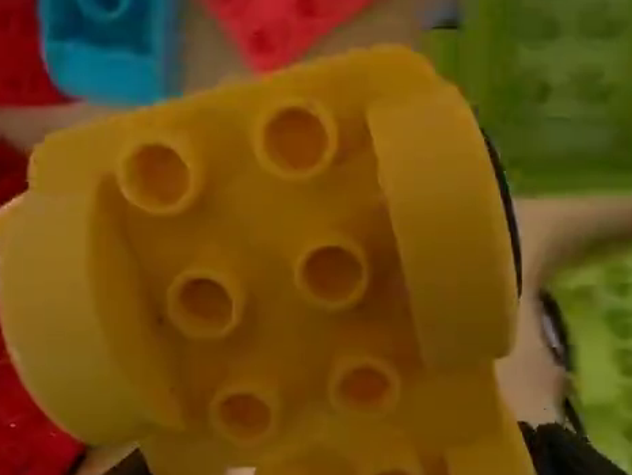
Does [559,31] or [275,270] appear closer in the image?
[275,270]

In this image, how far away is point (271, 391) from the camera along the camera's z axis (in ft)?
0.223

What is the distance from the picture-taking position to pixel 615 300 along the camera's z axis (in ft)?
0.531

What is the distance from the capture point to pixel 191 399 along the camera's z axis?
7.1 centimetres

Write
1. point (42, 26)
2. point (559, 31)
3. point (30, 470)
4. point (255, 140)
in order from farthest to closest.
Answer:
point (30, 470) → point (42, 26) → point (559, 31) → point (255, 140)

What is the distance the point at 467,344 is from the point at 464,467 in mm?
20

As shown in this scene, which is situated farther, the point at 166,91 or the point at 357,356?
the point at 166,91

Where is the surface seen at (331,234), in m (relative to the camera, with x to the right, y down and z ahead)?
(0.002, 0.000, 0.063)

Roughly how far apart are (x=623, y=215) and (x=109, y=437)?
17.5 centimetres

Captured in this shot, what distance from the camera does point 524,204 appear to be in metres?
0.179

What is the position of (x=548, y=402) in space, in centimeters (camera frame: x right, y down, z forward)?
(9.3, 6.6, 20.2)

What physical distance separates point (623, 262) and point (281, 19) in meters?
0.130

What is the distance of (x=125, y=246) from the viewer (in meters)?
0.066

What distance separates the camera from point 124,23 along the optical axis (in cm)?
15.8

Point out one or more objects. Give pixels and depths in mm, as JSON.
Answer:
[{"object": "yellow chassis", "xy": [278, 223], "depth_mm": 65}]

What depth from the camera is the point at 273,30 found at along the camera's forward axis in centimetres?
16.3

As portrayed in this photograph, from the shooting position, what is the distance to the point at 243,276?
6.7cm
